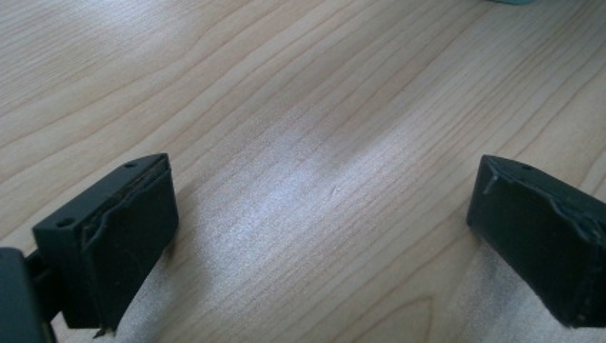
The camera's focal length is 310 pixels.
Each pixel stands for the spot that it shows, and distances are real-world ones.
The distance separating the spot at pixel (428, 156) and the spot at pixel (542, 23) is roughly 8.9 cm.
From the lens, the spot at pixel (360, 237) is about 9.6 cm away.
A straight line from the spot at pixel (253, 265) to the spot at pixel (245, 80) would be 6.8 cm long.
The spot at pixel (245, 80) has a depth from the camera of 11.8 cm.
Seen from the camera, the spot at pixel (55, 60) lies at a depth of 12.1 cm.
